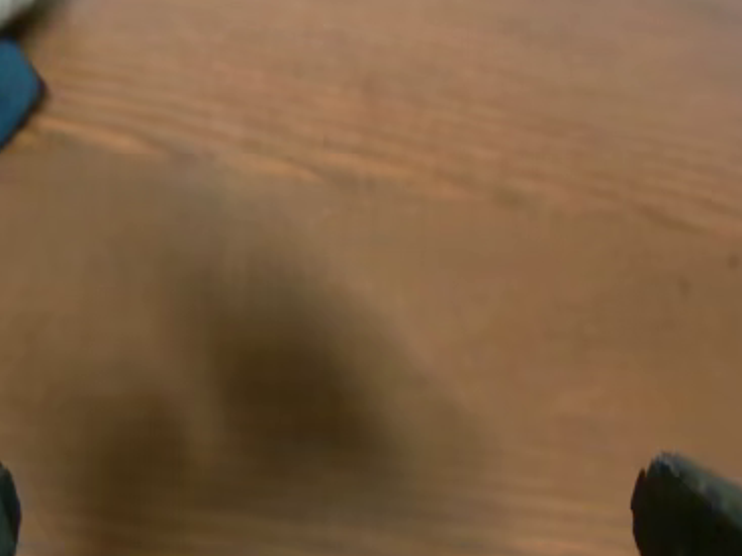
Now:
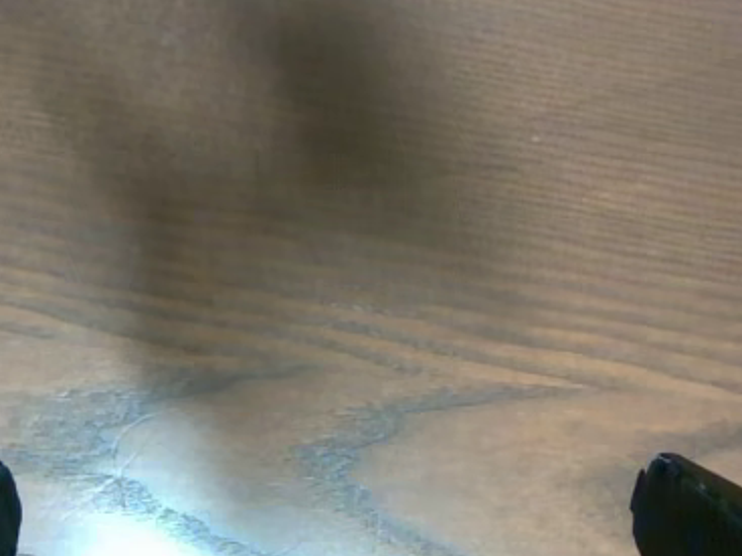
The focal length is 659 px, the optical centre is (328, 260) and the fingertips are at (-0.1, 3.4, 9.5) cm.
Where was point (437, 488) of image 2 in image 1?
out of view
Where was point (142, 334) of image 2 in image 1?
out of view
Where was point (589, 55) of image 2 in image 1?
[523, 279]
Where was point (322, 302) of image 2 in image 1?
[295, 522]
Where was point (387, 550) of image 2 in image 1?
out of view
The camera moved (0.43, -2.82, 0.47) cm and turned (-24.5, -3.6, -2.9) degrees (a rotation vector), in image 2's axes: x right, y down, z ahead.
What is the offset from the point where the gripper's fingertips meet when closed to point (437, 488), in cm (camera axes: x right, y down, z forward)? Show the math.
In image 1: out of view, so can't triangulate
Depth ≈ 24.0 cm
Right of the camera = (x − centre x) × depth / focal length = (437 − 328) × 24.0 / 659 = 4.0 cm
Down from the camera = (y − centre y) × depth / focal length = (488 − 260) × 24.0 / 659 = 8.3 cm
Offset = (right, down, depth) − fingertips = (4.0, 8.3, 24.0) − (-0.1, 3.4, 9.5) = (4.1, 4.9, 14.5) cm
Is that point where the fingertips would close? no
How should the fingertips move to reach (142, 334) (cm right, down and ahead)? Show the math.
In image 1: out of view, so can't triangulate
Depth ≈ 23.3 cm
Right of the camera = (x − centre x) × depth / focal length = (142 − 328) × 23.3 / 659 = -6.6 cm
Down from the camera = (y − centre y) × depth / focal length = (334 − 260) × 23.3 / 659 = 2.6 cm
Offset = (right, down, depth) − fingertips = (-6.6, 2.6, 23.3) − (-0.1, 3.4, 9.5) = (-6.5, -0.8, 13.8) cm
Is that point where the fingertips would close? no
